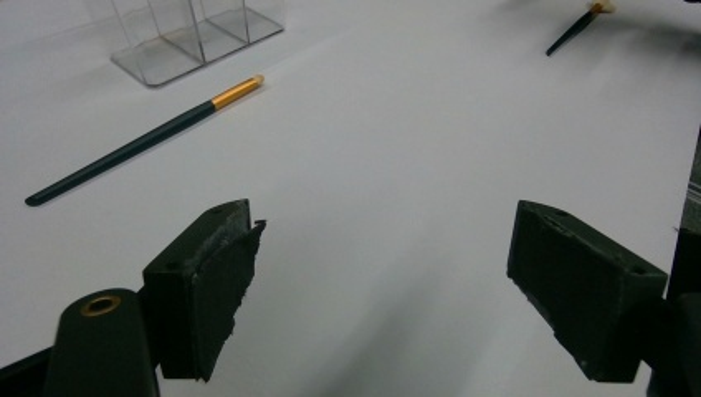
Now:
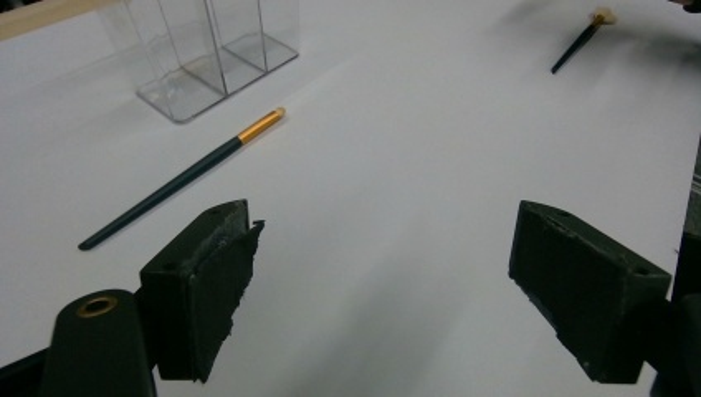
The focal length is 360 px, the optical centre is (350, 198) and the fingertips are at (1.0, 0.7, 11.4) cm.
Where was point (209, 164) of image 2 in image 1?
[179, 127]
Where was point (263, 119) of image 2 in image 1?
[240, 86]
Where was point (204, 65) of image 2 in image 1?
[184, 35]
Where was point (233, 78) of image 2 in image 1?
[214, 48]
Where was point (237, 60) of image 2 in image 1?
[219, 32]
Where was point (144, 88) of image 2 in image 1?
[119, 54]
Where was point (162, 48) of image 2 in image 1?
[141, 19]
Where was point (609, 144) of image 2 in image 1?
[606, 128]
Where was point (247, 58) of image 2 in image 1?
[230, 30]
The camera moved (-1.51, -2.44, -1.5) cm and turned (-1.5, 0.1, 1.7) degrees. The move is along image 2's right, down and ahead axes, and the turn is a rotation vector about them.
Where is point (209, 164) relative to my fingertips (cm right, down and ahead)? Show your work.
Same point in image 1: (179, 127)
Lens distortion: small
With the camera's turn undone = (179, 127) rotated by (1.5, -0.1, -1.7) degrees = (175, 122)
Parallax in y = 122 − 164 = -42 px
Pixels from centre = 122 − 198 = -76 px
Depth = (focal length × move down − pixels from centre × move ahead) / parallax = (360 × (-2.44) − (-76) × (-1.5)) / (-42) = (-878.4 − 114) / (-42) = -992.4 / (-42) = 23.6 cm
Right of the camera = (x − centre x) × depth / focal length = (209 − 350) × 23.6 / 360 = -9.2 cm
Down from the camera = (y − centre y) × depth / focal length = (164 − 198) × 23.6 / 360 = -2.2 cm
From the fingertips = (right, down, depth) − fingertips = (-9.2, -2.2, 23.6) − (1.0, 0.7, 11.4) = (-10.2, -2.9, 12.2) cm
Is that point where the fingertips would close? no
